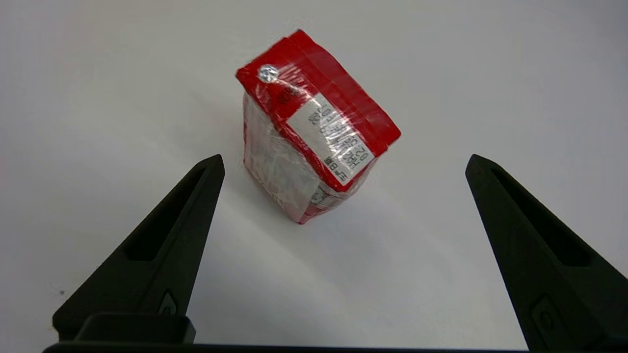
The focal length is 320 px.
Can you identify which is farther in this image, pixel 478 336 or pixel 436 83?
pixel 436 83

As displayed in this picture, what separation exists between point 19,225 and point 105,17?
0.428ft

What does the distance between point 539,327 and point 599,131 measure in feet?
0.84

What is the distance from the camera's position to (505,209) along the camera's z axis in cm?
9.9

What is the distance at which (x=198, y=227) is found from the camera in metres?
0.10

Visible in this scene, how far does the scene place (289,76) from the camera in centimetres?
10.5

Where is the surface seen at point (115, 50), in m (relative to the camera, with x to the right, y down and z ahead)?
(-0.120, -0.077, 0.190)

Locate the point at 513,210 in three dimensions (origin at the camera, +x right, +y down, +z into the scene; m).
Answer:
(0.060, 0.010, 0.095)

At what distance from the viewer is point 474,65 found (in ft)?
0.81

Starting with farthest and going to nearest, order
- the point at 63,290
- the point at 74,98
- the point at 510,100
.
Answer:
1. the point at 510,100
2. the point at 74,98
3. the point at 63,290

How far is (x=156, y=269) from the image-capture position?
0.246 ft

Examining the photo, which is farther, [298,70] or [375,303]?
[375,303]

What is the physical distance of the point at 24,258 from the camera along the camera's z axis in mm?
149

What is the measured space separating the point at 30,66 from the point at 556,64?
377 millimetres

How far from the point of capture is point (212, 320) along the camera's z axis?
0.16 meters

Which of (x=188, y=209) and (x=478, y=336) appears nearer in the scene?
(x=188, y=209)

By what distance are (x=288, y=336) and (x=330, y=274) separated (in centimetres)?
3.8

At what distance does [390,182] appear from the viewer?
201 mm

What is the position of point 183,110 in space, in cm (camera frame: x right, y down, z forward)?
(-7.8, -4.1, 18.7)

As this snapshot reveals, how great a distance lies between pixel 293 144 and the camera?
0.332 feet

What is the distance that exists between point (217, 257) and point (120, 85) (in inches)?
4.55

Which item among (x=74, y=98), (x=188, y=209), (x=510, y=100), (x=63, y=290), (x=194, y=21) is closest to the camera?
(x=188, y=209)

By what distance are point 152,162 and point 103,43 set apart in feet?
0.27
